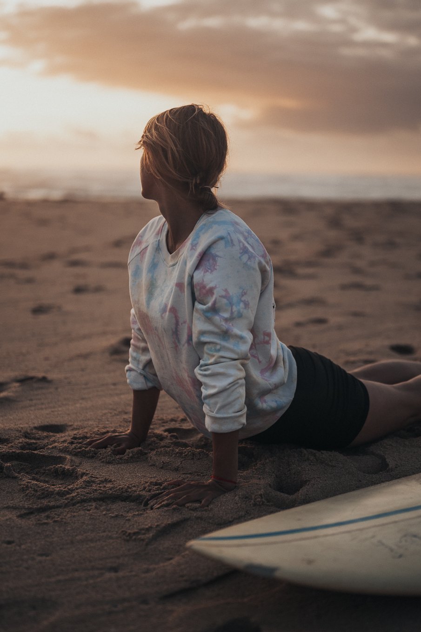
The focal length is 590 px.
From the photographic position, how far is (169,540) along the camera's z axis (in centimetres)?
174

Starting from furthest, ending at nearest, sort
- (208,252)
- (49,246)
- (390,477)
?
(49,246) → (390,477) → (208,252)

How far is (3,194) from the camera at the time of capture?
55.4 feet

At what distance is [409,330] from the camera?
4.21 meters

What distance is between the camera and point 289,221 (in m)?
10.9

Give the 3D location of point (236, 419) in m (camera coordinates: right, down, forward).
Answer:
(0.08, 0.33, 1.84)

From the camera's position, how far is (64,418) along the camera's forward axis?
8.80 ft

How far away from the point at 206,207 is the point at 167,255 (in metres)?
0.22

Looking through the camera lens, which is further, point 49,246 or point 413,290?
point 49,246

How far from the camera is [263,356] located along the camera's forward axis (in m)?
2.02

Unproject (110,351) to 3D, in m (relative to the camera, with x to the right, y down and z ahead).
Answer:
(-0.62, 0.22, 3.67)

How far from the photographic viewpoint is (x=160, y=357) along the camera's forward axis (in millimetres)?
2129

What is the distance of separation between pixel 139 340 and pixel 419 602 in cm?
132

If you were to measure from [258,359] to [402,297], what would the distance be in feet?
11.7

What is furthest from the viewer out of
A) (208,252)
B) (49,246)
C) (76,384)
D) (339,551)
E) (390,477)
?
(49,246)

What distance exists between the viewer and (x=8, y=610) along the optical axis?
1.43 metres

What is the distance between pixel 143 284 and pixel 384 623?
128 centimetres

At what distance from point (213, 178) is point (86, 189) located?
22704mm

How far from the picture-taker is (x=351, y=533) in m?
1.64

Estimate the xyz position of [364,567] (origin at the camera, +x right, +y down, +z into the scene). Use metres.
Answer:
(0.39, 0.64, 1.50)

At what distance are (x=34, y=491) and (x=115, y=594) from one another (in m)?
0.60

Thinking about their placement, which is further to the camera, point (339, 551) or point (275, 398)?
point (275, 398)
